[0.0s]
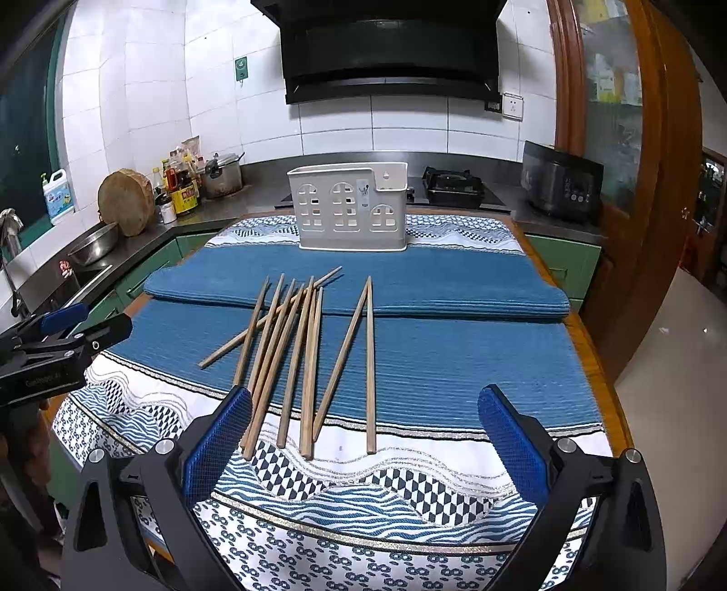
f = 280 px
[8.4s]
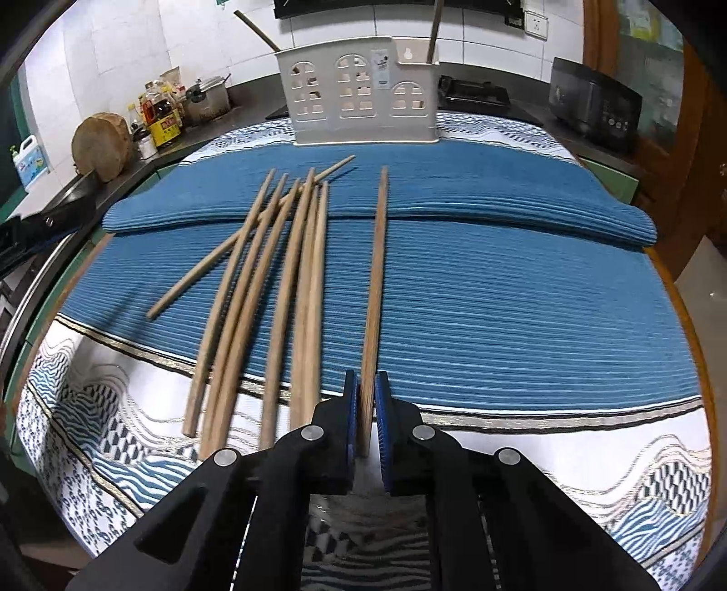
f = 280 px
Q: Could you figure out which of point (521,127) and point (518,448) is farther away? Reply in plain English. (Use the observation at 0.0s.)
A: Point (521,127).
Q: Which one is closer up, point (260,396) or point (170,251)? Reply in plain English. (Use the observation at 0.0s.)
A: Should be point (260,396).
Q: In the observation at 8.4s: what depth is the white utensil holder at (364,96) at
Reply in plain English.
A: The camera is 25.5 cm from the white utensil holder at (364,96).
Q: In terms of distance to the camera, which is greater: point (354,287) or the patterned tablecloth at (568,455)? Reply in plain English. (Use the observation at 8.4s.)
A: It would be point (354,287).
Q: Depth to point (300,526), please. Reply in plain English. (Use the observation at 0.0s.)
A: It's 15.2 cm away.
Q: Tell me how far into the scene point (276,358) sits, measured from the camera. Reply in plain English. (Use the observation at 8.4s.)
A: 13.6 cm or so.
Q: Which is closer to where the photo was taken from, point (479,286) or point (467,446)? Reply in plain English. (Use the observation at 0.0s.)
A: That would be point (467,446).
